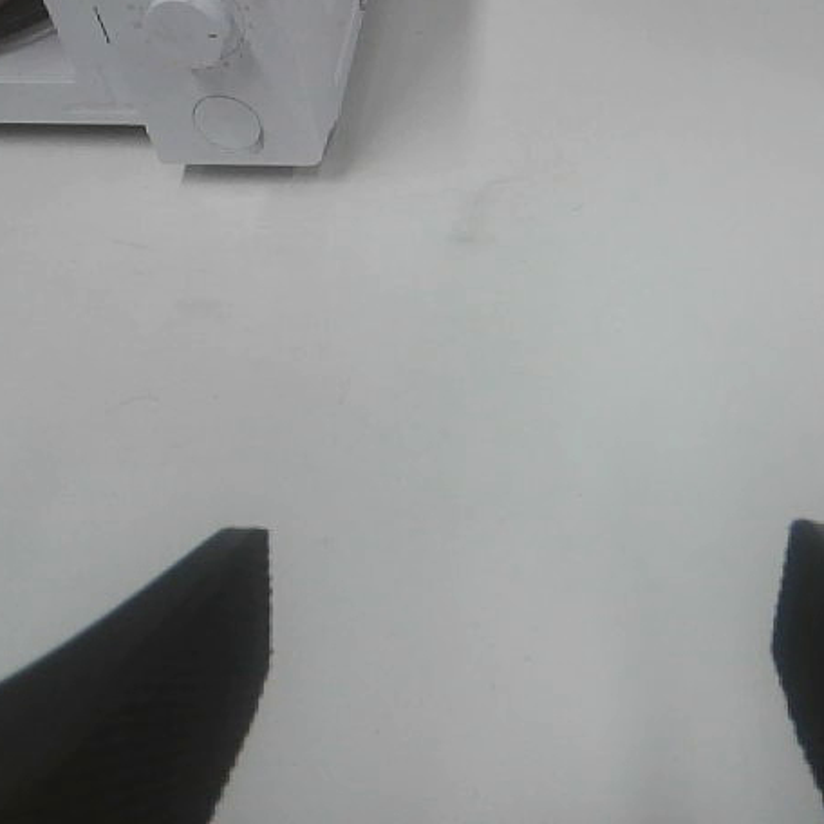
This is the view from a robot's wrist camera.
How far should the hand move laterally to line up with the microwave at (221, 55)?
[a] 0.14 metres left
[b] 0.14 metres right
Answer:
a
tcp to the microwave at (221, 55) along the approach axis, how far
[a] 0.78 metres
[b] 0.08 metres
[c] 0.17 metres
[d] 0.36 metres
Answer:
d
